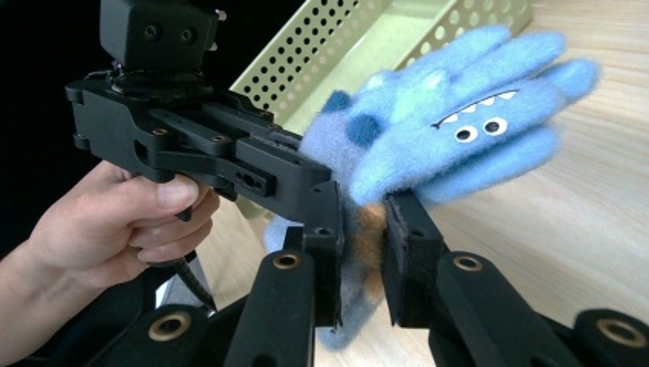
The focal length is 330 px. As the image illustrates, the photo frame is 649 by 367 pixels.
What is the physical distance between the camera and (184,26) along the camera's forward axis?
174 mm

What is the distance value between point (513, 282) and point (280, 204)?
155 millimetres

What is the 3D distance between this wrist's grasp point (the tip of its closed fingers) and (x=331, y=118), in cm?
3.3

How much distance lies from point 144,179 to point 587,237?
0.786 feet

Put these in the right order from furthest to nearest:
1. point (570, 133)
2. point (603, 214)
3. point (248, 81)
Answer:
point (248, 81)
point (570, 133)
point (603, 214)

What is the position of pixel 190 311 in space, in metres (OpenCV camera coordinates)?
(-0.023, 0.022, 0.058)

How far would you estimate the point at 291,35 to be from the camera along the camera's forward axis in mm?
380

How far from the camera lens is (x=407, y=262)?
7.3 cm

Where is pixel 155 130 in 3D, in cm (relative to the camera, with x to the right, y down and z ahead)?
(-6.9, -2.2, 13.6)

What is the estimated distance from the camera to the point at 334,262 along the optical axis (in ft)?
0.24

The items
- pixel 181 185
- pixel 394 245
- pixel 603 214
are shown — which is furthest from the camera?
pixel 603 214

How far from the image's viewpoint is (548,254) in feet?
0.63

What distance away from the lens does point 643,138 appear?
192 millimetres

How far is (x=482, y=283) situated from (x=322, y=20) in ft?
1.30

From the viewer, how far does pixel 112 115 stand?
148mm

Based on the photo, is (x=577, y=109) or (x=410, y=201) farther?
(x=577, y=109)

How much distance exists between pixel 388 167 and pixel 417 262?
0.099 ft

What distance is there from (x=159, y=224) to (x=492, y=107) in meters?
0.19

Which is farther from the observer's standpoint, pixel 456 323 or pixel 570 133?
pixel 570 133

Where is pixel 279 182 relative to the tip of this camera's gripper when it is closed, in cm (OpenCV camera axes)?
(-2.6, -0.9, 1.5)

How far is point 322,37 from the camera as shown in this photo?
0.40 metres

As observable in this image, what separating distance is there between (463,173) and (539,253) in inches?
5.81

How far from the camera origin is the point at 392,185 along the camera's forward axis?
94 mm

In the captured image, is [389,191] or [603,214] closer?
[389,191]

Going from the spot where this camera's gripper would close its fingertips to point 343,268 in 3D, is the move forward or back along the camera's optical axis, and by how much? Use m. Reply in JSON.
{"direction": "back", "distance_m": 0.018}

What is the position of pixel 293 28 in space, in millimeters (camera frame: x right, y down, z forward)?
(-34, -178, 377)

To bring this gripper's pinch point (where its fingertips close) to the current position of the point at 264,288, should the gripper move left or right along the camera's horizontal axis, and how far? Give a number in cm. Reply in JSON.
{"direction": "left", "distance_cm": 2.0}
